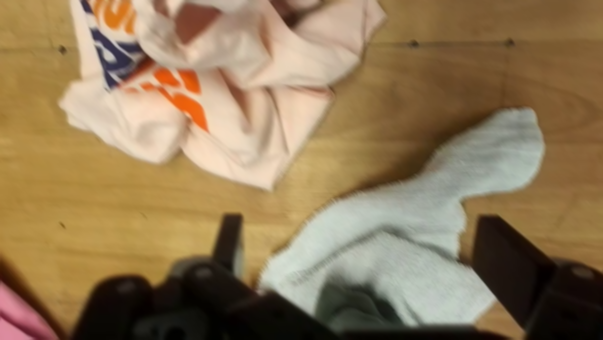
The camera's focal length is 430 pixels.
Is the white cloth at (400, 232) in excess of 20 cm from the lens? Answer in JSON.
{"value": true}

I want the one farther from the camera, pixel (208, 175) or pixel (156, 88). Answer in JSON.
{"value": "pixel (208, 175)"}

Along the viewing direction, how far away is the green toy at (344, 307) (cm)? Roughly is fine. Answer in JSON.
{"value_cm": 33}

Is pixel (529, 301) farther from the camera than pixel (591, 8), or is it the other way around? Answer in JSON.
{"value": "pixel (591, 8)"}

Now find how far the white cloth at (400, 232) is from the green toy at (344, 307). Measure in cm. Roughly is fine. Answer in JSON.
{"value_cm": 7}

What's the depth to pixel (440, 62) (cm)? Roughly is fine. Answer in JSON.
{"value_cm": 33}

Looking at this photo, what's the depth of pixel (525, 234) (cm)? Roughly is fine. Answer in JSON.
{"value_cm": 36}

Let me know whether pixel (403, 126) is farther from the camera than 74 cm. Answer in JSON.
{"value": false}

